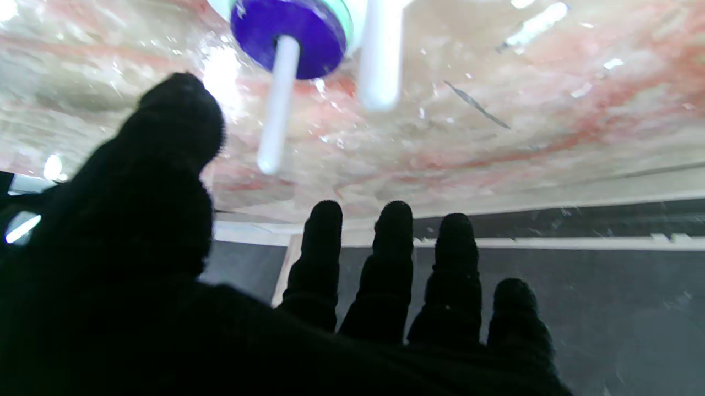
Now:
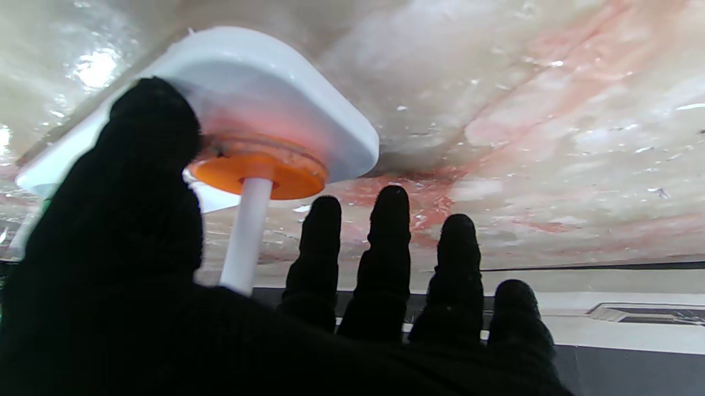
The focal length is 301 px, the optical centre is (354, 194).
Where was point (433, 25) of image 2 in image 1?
out of view
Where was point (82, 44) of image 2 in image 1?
out of view
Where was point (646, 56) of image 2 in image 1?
out of view
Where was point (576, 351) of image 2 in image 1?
out of view
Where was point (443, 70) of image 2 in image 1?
out of view
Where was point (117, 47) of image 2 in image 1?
out of view
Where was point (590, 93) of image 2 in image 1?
out of view
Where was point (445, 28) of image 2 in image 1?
out of view
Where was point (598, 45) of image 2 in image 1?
out of view
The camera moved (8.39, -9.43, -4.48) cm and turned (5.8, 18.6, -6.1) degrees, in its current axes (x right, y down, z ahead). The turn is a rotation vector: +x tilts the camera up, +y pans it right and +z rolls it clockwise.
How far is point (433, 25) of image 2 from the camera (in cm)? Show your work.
In image 1: out of view, so can't triangulate
Depth by eye ≈ 8.2 cm
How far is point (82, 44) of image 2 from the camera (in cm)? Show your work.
In image 1: out of view, so can't triangulate
Depth by eye ≈ 8.9 cm
